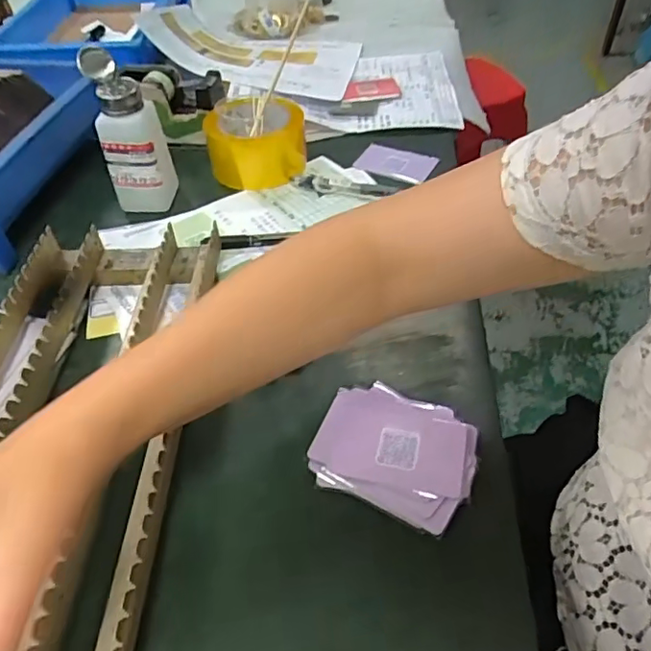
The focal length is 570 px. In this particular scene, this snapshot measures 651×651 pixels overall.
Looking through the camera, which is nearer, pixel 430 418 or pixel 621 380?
pixel 621 380

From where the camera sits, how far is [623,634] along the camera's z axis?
37.5cm

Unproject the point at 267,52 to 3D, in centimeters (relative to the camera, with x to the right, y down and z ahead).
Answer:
(-8.5, -39.7, 82.3)

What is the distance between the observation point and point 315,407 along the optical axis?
1.375 feet

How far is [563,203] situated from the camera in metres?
0.280

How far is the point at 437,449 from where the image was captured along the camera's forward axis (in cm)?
37.5

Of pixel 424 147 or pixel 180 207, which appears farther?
pixel 424 147

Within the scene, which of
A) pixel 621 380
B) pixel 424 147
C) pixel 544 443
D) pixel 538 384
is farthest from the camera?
pixel 538 384

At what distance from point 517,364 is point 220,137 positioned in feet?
3.308

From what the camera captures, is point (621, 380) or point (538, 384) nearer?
point (621, 380)

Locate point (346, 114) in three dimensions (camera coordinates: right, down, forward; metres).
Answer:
(0.026, -0.263, 0.705)

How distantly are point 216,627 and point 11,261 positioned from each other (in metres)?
0.393

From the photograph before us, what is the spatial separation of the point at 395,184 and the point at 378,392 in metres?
0.276

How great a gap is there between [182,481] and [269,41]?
71.6 cm

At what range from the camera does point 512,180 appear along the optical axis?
11.61 inches

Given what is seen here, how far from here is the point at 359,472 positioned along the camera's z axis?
36.6 centimetres

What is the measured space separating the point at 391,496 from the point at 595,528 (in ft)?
0.582

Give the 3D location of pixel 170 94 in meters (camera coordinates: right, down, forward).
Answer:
(-0.180, -0.268, 0.656)

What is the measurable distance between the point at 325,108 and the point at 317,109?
0.038 feet

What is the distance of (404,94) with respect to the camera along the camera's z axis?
2.431 feet

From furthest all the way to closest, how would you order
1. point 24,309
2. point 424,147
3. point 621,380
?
point 424,147, point 24,309, point 621,380

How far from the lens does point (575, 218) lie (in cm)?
28.0

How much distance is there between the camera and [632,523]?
0.972 feet
